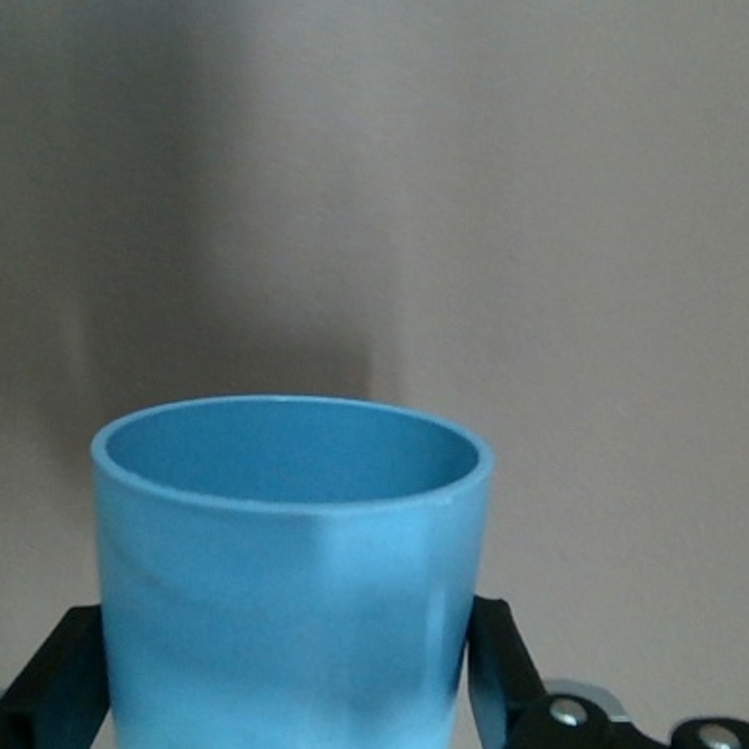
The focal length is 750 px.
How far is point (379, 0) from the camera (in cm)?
21.3
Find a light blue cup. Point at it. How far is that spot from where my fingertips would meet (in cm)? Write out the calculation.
Where the fingertips would meet: at (289, 633), depth ≈ 16.4 cm
Light blue cup: at (288, 540), depth ≈ 11.8 cm
Ahead = object depth − fingertip depth = 11.8 − 16.4 = -4.6 cm
Right of the fingertips ≈ 0.3 cm
Down from the fingertips ≈ -3.1 cm
Distance = √(ahead² + right² + down²) = √((-4.6)² + 0.3² + (-3.1)²) = 5.6 cm
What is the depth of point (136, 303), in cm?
20.8
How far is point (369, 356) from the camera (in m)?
0.21
